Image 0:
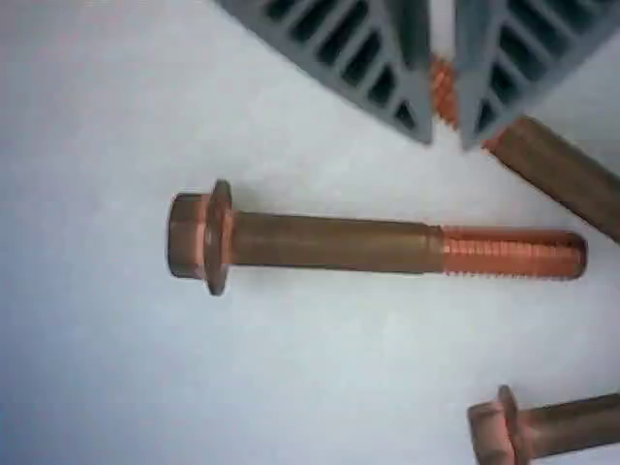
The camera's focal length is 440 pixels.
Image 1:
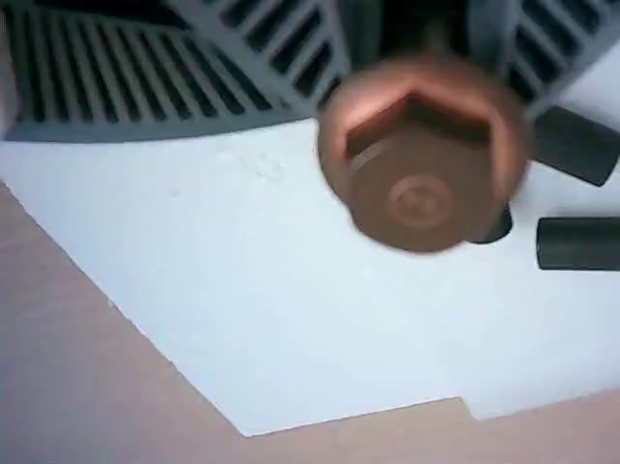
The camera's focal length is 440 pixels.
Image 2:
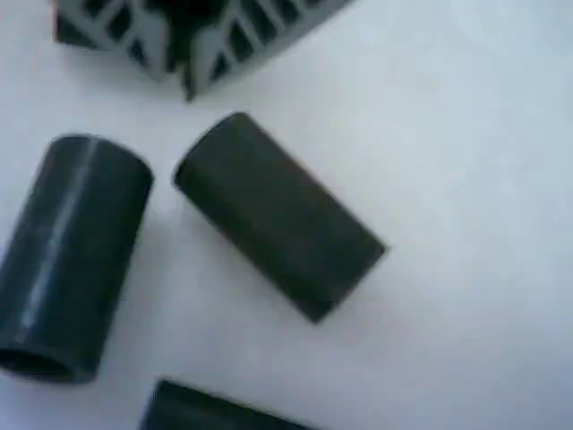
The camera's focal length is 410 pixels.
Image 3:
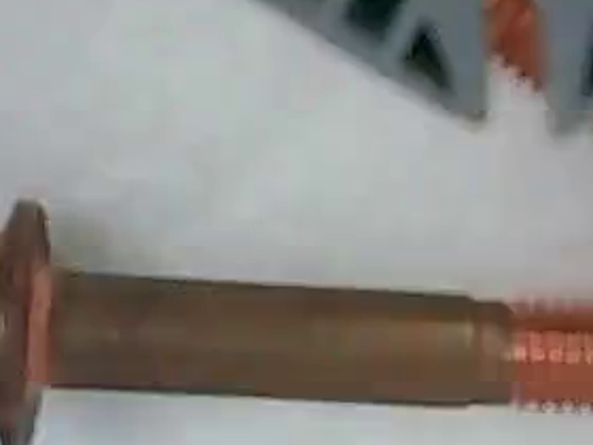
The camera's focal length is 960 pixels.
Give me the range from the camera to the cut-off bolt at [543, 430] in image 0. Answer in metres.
0.160 m.

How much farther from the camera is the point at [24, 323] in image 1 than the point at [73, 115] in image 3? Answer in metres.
0.033 m.

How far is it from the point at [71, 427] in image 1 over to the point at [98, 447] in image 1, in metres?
0.016 m.

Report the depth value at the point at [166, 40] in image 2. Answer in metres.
0.147 m.

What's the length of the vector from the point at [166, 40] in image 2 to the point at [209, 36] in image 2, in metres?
0.019 m.

